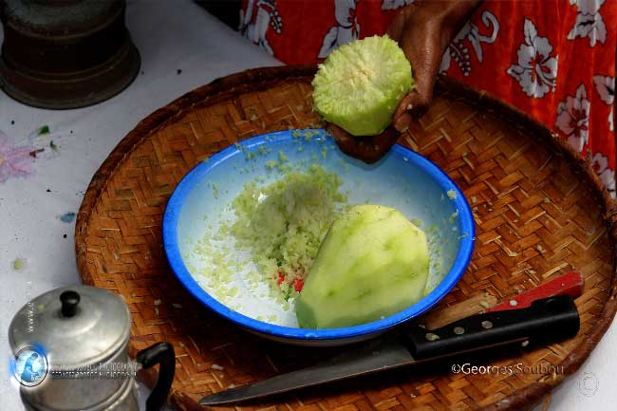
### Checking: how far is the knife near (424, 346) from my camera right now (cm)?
It's about 90.0 cm away.

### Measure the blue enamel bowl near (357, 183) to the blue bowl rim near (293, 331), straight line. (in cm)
Somewhere around 25.5 cm.

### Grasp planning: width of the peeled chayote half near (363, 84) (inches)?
About 3.6 in.

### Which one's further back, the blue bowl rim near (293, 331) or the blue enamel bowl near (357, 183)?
Probably the blue enamel bowl.

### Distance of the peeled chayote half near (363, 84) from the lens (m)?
Roughly 1.006 m.

